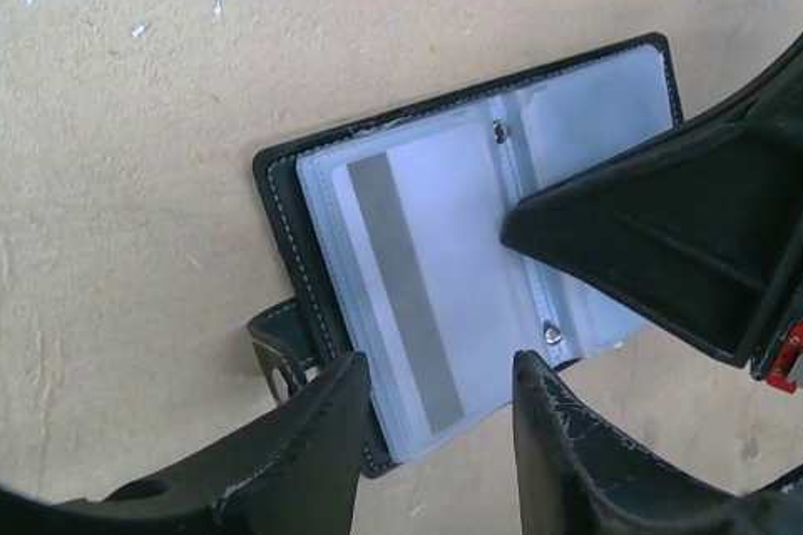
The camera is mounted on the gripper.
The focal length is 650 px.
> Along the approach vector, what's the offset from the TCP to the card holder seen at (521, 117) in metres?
approximately 0.091 m
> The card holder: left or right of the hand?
right
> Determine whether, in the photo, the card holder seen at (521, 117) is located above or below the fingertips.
above
